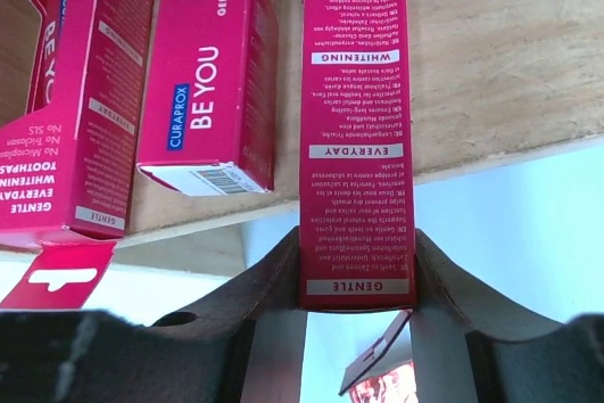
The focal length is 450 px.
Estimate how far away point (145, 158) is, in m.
0.135
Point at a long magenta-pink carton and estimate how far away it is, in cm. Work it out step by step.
Pixel: (357, 202)
Edges: (302, 110), (408, 110)
Apparent span = 408 - 302 = 106 px
Actual span ≈ 3.2 cm
Distance = focal length · actual span / apparent span = 450 · 3.2 / 106 = 13.6 cm
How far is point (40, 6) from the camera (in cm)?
17.4
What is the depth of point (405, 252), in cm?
12.2
